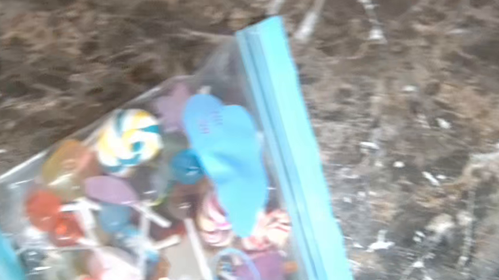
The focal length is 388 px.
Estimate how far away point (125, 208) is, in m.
0.160
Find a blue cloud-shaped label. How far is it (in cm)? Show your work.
Pixel: (226, 161)
Edge pixels: (199, 93), (263, 212)
Span in pixels = sqrt((263 - 199)^2 + (212 - 93)^2) = 135 px
Physical span: about 5.9 cm
Distance = focal length * physical span / span in pixels = 388 * 5.9 / 135 = 17.0 cm
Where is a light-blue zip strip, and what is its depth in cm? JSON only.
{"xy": [299, 171], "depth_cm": 19.0}
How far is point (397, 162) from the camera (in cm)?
19.7
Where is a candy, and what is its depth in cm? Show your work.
Pixel: (130, 140)
Edge pixels: (98, 160), (156, 120)
Span in pixels = sqrt((156 - 98)^2 + (160 - 120)^2) = 70 px
Physical span: about 2.8 cm
Distance = focal length * physical span / span in pixels = 388 * 2.8 / 70 = 15.5 cm
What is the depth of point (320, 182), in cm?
19.4
